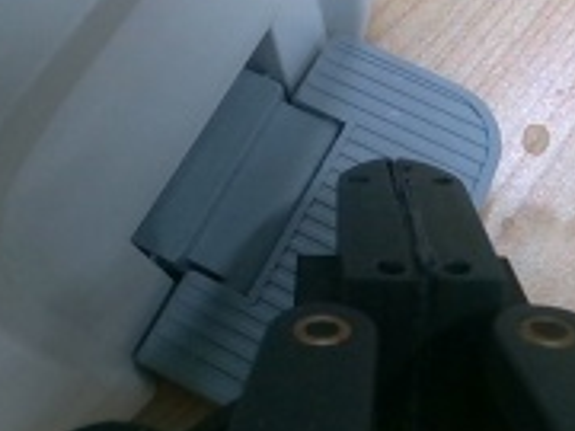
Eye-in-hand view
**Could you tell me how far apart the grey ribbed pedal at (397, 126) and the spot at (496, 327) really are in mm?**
About 56mm apart.

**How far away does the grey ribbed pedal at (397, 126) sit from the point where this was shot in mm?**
120mm from the camera.

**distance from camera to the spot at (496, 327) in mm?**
71mm, roughly.

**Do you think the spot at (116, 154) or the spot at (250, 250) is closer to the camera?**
The spot at (116, 154) is closer to the camera.

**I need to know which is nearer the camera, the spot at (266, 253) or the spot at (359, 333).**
The spot at (359, 333) is closer to the camera.

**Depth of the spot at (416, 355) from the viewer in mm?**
Somewhere near 78mm.

